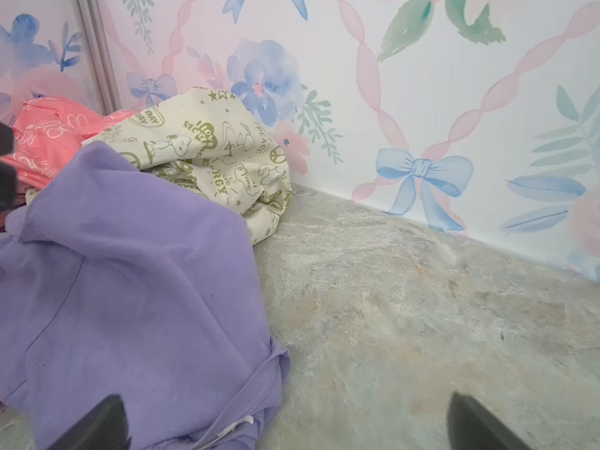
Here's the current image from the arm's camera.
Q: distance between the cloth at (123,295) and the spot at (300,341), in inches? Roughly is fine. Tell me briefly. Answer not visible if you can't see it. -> I'd say 7 inches.
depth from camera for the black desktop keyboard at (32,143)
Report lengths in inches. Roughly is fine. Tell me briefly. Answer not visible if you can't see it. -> not visible
